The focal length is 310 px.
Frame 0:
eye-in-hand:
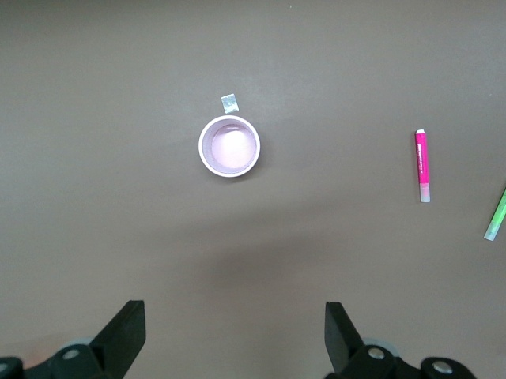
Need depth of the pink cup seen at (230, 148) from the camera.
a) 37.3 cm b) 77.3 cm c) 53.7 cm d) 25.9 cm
c
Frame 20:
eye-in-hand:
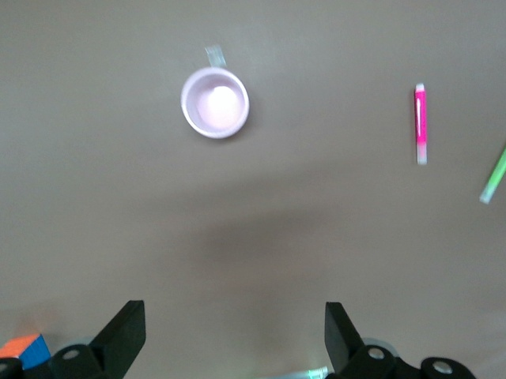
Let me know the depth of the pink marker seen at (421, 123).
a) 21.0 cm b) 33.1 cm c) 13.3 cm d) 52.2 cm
d
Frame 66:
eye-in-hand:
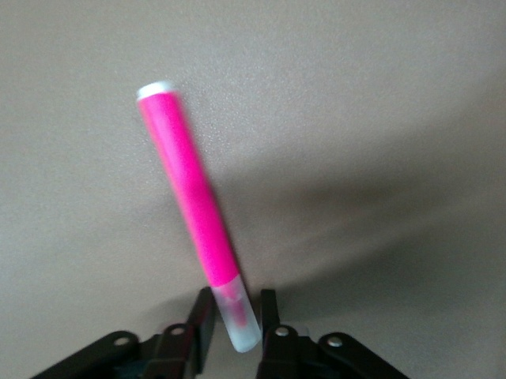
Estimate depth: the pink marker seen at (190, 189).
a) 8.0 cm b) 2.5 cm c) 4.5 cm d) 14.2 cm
d
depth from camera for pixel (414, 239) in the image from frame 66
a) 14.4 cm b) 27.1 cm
a
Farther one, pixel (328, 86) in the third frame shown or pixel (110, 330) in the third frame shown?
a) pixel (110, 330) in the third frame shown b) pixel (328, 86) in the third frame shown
a
